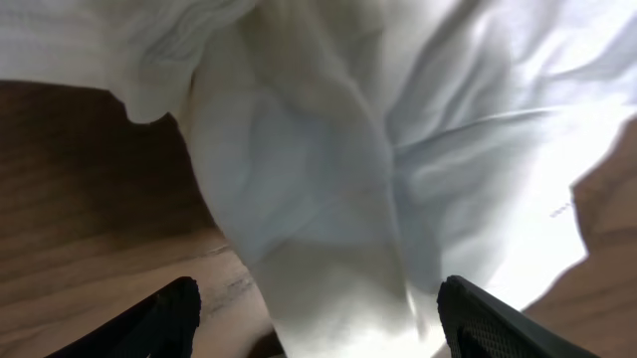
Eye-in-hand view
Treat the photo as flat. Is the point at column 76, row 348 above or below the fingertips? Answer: below
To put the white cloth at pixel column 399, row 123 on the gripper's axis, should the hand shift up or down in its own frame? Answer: up
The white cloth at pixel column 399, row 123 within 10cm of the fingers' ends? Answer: yep
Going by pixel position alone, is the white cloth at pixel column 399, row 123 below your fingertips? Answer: nope
